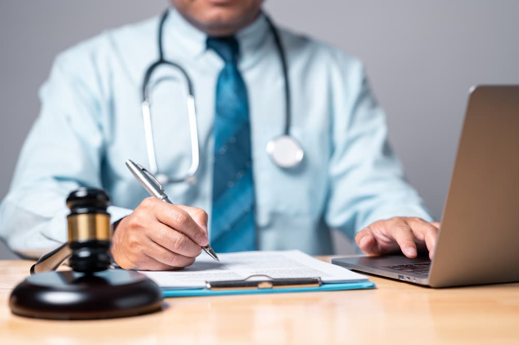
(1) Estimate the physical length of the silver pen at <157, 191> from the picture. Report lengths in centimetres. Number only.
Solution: 14.2
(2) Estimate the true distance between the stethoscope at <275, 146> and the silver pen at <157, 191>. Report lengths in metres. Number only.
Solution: 0.509
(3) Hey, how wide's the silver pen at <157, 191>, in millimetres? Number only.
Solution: 13
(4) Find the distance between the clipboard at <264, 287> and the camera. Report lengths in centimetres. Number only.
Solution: 82.2
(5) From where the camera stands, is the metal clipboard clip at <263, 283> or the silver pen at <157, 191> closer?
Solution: metal clipboard clip
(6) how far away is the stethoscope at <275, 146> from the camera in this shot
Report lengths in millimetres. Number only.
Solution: 1460
